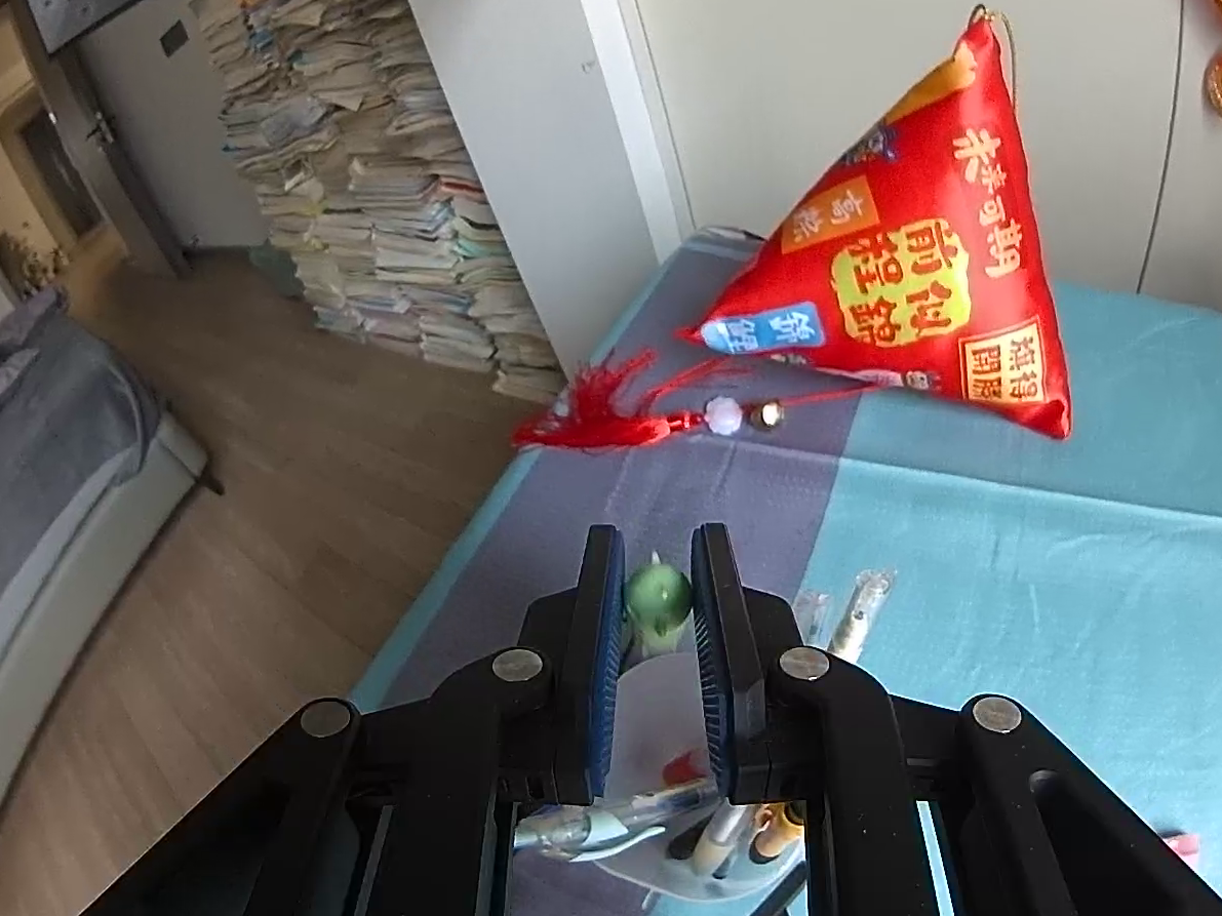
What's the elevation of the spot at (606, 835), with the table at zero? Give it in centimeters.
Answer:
9.5 cm.
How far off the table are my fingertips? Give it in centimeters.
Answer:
15.4 cm.
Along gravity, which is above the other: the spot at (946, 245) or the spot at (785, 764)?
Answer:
The spot at (785, 764).
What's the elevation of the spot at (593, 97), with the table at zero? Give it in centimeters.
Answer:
6.7 cm.
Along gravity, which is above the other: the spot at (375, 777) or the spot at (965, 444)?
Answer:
The spot at (375, 777).
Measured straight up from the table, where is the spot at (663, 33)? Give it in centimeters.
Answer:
11.2 cm.
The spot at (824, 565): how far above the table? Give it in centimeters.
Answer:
0.0 cm.
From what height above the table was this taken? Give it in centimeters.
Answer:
26.9 cm.
